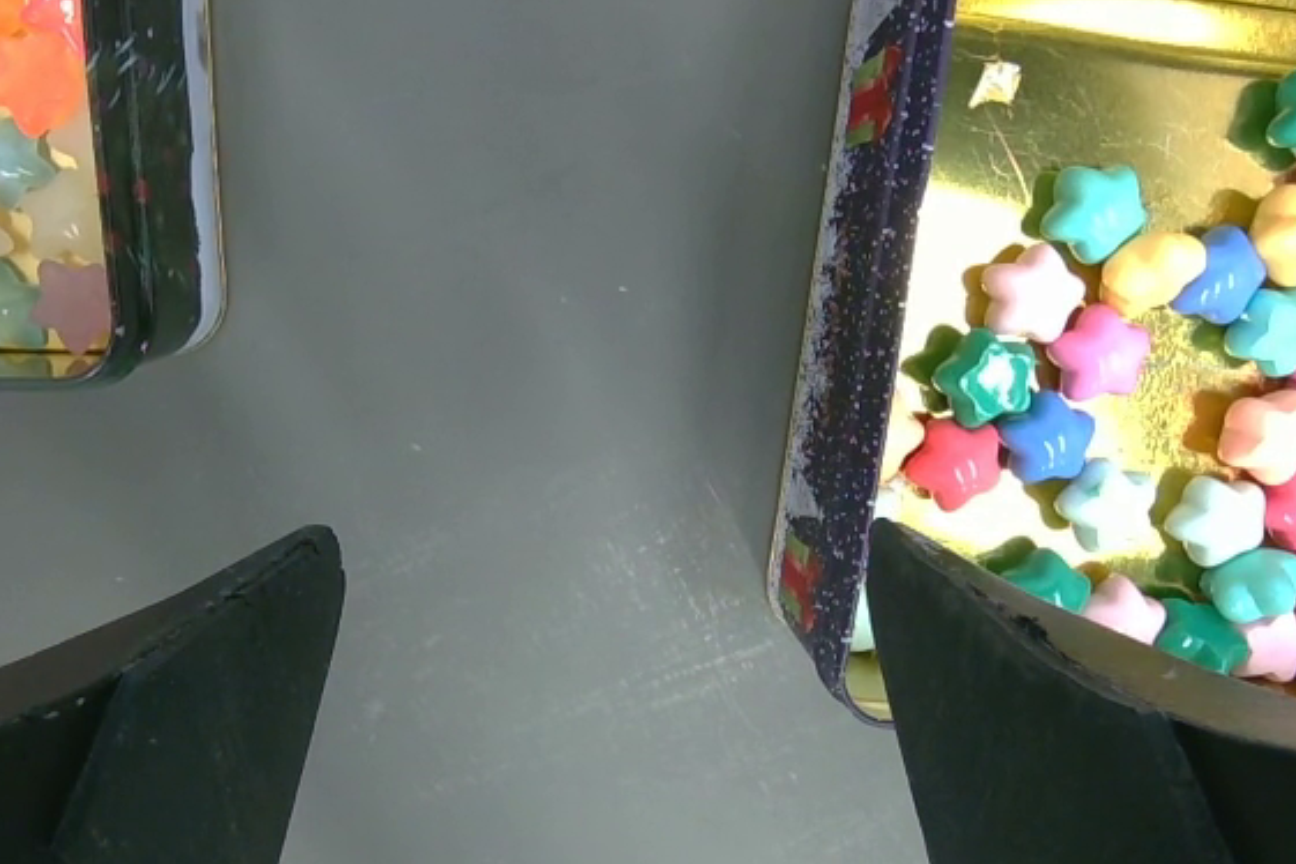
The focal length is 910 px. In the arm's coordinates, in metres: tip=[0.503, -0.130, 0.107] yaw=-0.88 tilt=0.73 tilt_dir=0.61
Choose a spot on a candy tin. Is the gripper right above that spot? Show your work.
Candy tin: pixel (1114, 26)
Where the gripper would land: (580, 458)
Offset right in the image: about 0.129 m
Offset up in the image: about 0.104 m
Image right, in the arm's axes = (cos(yaw), sin(yaw)) = (cos(-0.88), sin(-0.88)) = (0.637, -0.771)
Image up, in the arm's axes = (-sin(yaw), cos(yaw)) = (0.771, 0.637)
Move = offset right * image right + offset up * image up = 0.129 * (0.637, -0.771) + 0.104 * (0.771, 0.637) = (0.162, -0.033) m
New position = tip + move = (0.503, -0.130) + (0.162, -0.033) = (0.665, -0.163) m
Length of the move = sqrt(0.162^2 + (-0.033)^2) = 0.165 m
Lined up (within 0.02 m)? 0.165 >= 0.02, so no
